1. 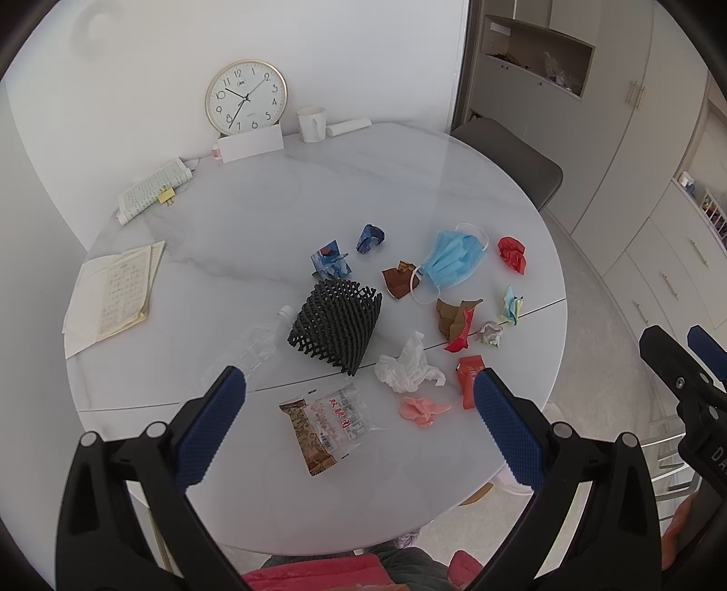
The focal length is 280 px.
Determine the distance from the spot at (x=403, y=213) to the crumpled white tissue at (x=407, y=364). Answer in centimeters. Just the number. 33.3
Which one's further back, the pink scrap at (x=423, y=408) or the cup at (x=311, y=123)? cup
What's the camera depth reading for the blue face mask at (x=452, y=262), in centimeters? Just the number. 44.4
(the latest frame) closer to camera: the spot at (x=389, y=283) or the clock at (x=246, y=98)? spot at (x=389, y=283)
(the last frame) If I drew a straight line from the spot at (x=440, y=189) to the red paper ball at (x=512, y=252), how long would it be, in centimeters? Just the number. 25.2
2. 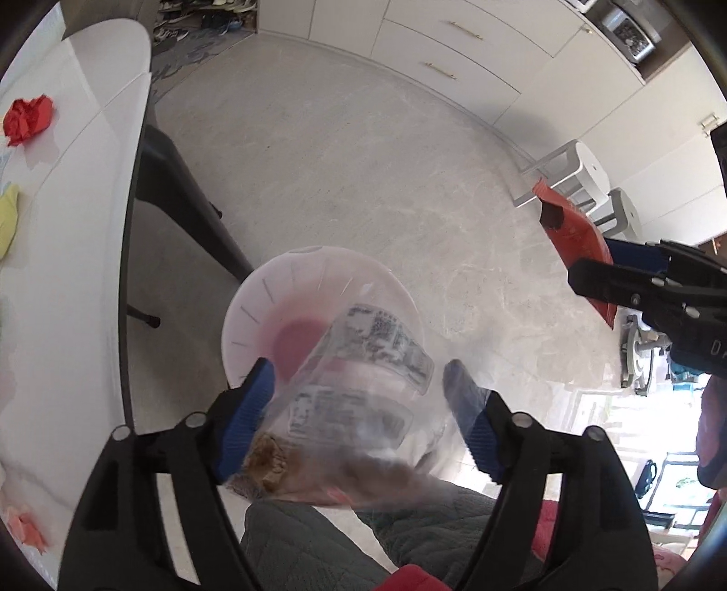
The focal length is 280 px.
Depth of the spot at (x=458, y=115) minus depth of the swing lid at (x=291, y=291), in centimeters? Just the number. 82.2
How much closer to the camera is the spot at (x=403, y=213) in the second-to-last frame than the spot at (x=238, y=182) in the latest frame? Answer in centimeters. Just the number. 31.9
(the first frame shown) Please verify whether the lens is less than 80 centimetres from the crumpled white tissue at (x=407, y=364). yes
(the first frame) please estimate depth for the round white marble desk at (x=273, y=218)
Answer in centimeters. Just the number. 55.6
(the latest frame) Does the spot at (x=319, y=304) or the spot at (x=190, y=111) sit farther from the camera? spot at (x=190, y=111)
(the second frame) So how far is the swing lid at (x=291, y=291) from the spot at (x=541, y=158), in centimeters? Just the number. 149.2
